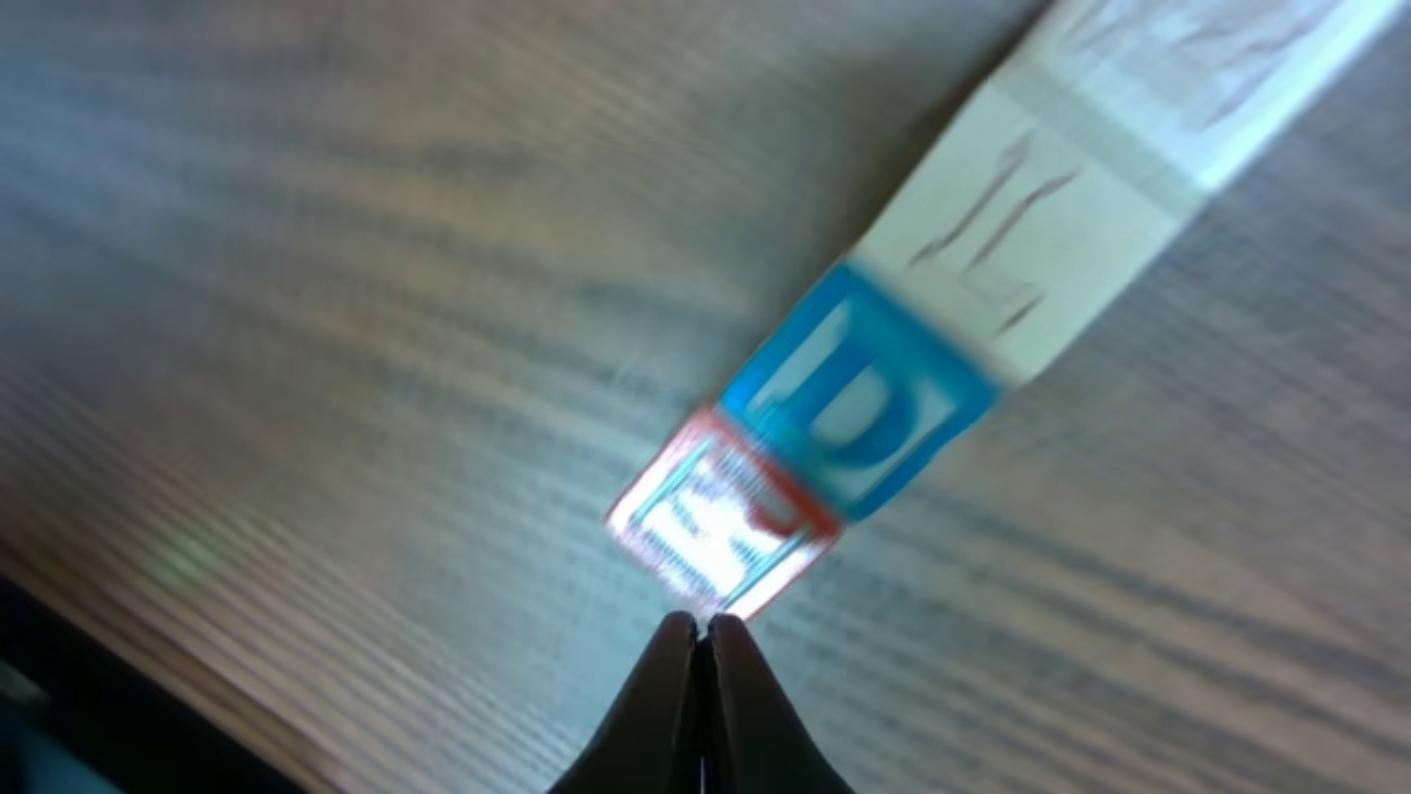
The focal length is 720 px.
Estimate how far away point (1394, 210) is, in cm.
10.3
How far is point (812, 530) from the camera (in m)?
0.11
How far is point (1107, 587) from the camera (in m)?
0.13
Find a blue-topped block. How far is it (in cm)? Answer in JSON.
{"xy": [854, 393], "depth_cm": 10.3}
